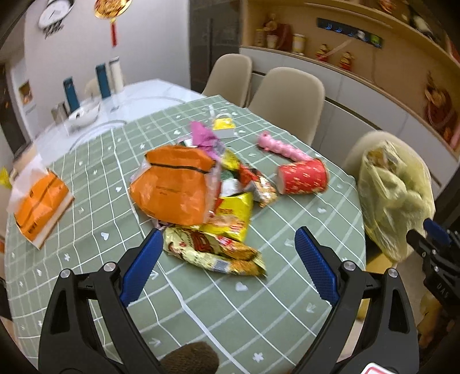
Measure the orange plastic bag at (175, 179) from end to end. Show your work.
Real size ~ 11.4 cm
Endpoints: (165, 222), (183, 145)
Size in the image = sqrt((183 - 165)**2 + (222 - 145)**2) = 79 px
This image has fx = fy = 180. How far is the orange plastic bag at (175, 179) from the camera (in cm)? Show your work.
Distance = focal length * real size / size in the image = 180 * 11.4 / 79 = 26.0 cm
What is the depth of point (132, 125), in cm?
48.4
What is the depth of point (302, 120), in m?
0.847
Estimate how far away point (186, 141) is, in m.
0.355
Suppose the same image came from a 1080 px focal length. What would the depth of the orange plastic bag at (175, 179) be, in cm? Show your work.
Distance = focal length * real size / size in the image = 1080 * 11.4 / 79 = 155.8 cm
